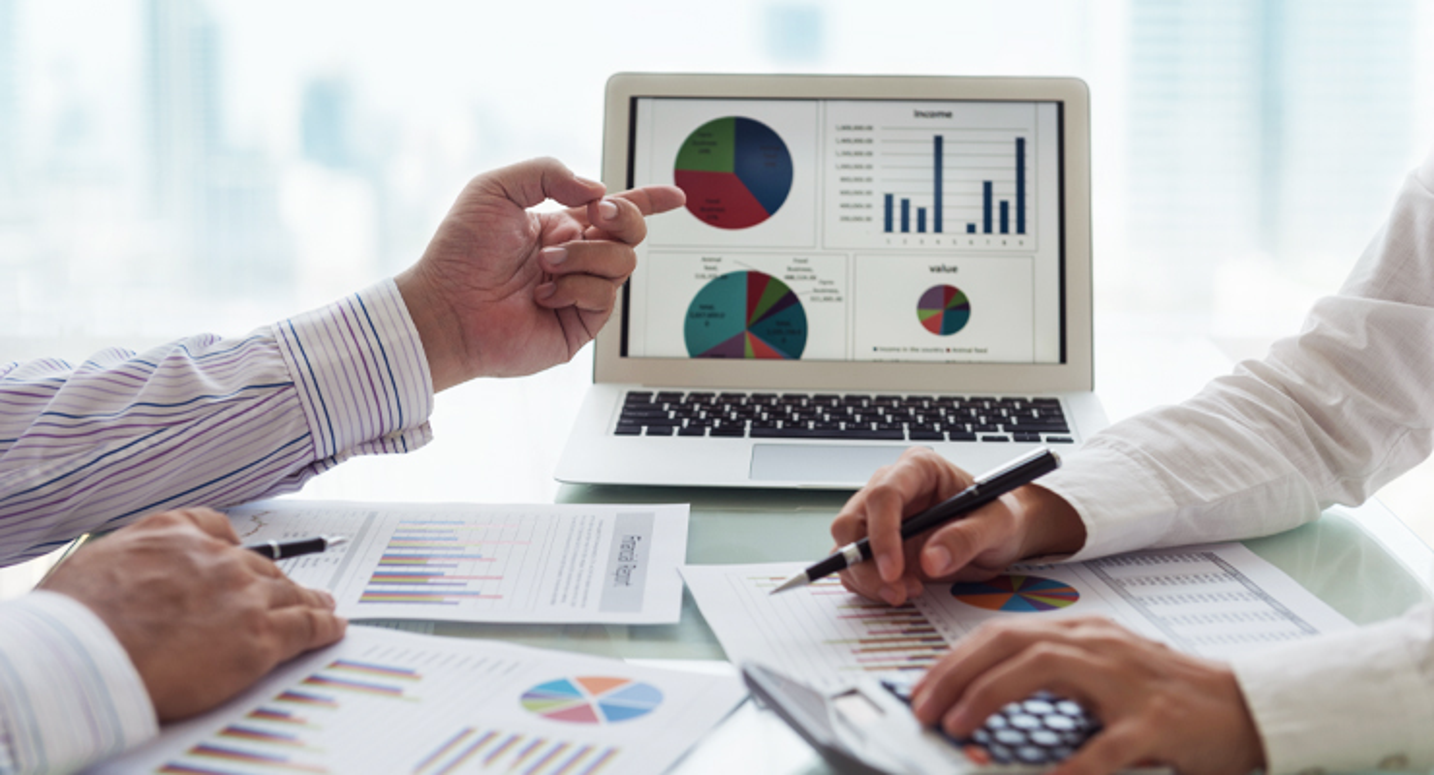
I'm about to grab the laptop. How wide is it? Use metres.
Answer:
0.284
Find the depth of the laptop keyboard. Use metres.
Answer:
0.825
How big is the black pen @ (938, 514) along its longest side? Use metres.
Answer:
0.140
